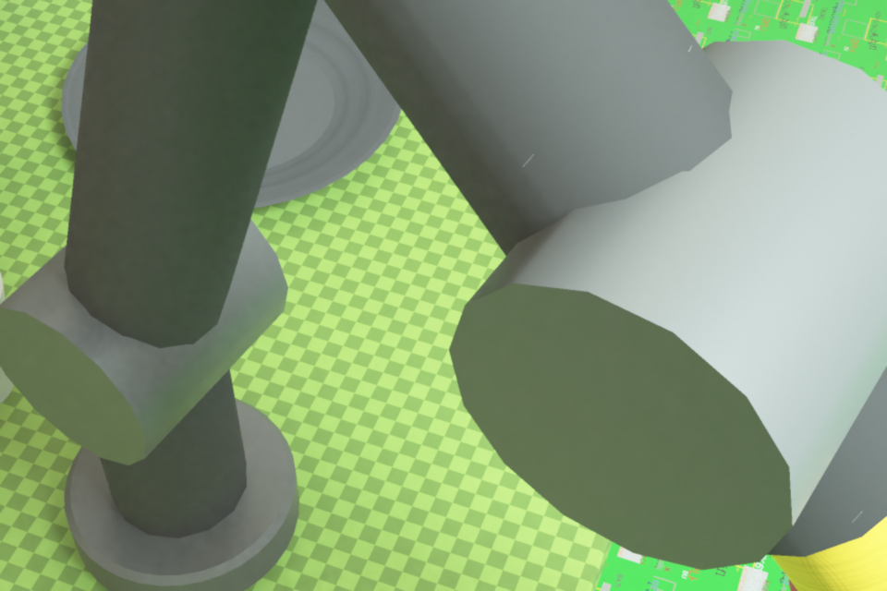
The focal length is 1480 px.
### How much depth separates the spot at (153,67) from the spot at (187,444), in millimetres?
246

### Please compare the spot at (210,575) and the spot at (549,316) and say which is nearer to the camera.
spot at (549,316)

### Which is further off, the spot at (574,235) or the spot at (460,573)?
spot at (460,573)

